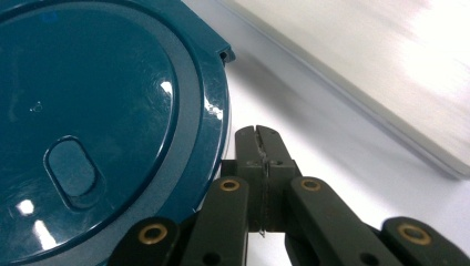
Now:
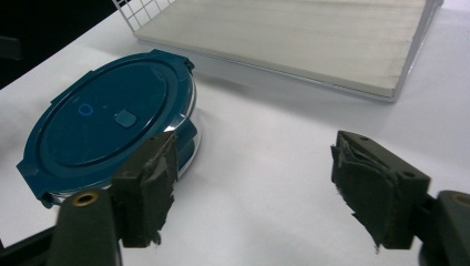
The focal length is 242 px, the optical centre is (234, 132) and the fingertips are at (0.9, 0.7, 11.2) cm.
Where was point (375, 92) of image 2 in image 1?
[446, 161]
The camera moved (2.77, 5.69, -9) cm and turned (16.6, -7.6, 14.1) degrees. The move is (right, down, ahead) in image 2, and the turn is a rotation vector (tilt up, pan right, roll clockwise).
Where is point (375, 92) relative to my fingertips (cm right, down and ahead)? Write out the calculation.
Same point in image 1: (446, 161)
Lens distortion: small
With the camera's turn undone = (446, 161) rotated by (-16.6, 7.6, -14.1) degrees = (534, 176)
Shift in x = 534 - 375 = 159 px
Pixels from centre = 534 - 234 = 300 px
Depth = (focal length · move right - pixels from centre · move ahead) / shift = (242 · 2.77 - 300 · (-9)) / 159 = (670.34 - (-2700)) / 159 = 3370.34 / 159 = 21.2 cm
Right of the camera = (x - centre x) · depth / focal length = (375 - 234) · 21.2 / 242 = 12.4 cm
Down from the camera = (y - centre y) · depth / focal length = (92 - 132) · 21.2 / 242 = -3.5 cm
From the fingertips = (right, down, depth) - fingertips = (12.4, -3.5, 21.2) - (0.9, 0.7, 11.2) = (11.5, -4.2, 10.0) cm
If I closed now, would that point be between the fingertips? no
